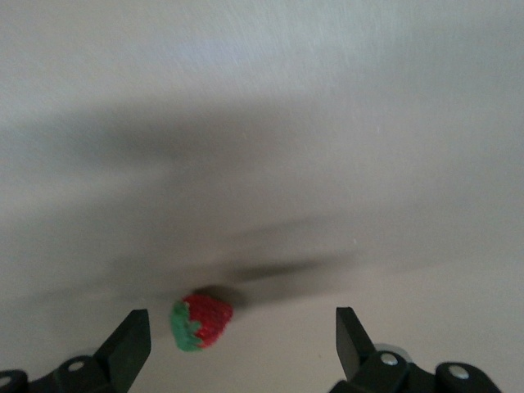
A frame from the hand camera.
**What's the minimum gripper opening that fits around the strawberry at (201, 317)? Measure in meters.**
Roughly 0.031 m.

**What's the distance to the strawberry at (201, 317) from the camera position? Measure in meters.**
Roughly 0.180 m.

